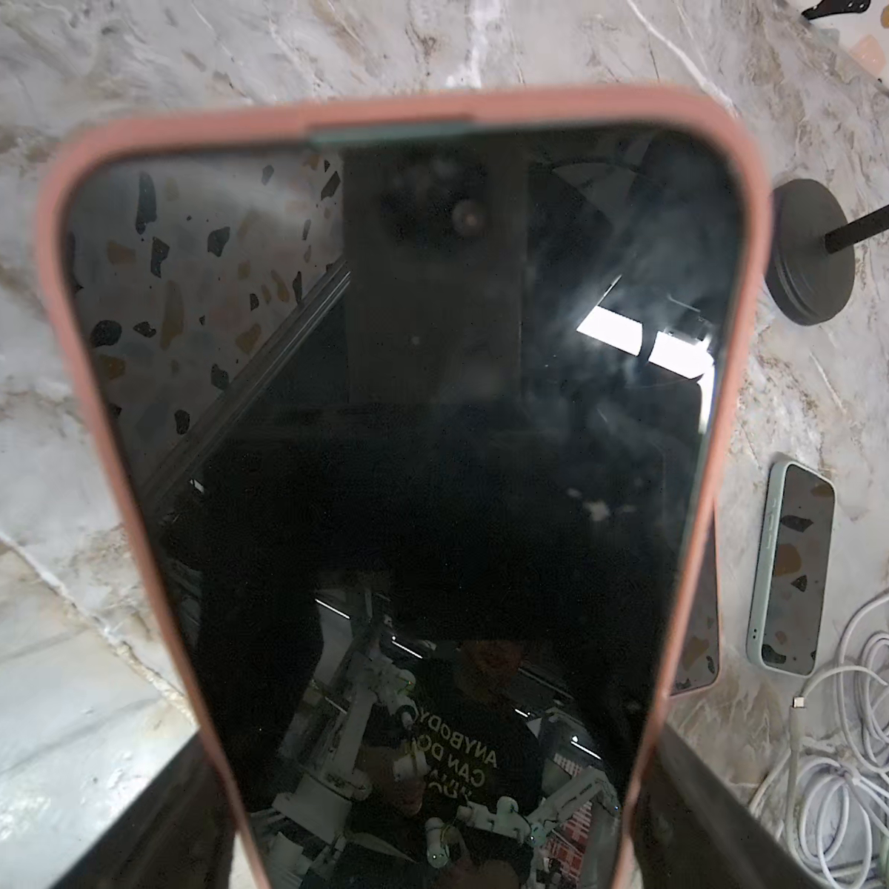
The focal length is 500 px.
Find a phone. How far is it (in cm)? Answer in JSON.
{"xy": [793, 560], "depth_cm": 38.1}
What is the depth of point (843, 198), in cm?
46.0
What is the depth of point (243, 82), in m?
0.23
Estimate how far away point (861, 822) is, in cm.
41.6
